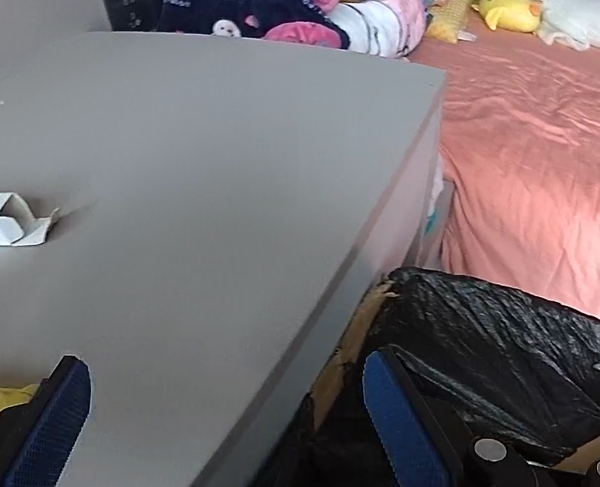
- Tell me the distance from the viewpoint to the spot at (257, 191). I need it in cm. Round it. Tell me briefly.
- Somewhere near 27 centimetres.
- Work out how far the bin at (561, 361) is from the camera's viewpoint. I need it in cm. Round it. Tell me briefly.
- Roughly 30 centimetres from the viewpoint.
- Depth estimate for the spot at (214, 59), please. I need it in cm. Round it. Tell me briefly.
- Estimated at 42 centimetres.
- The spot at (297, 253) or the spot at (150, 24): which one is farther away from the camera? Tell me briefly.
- The spot at (150, 24) is farther.
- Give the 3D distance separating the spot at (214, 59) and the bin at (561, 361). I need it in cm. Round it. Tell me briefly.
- Around 41 centimetres.
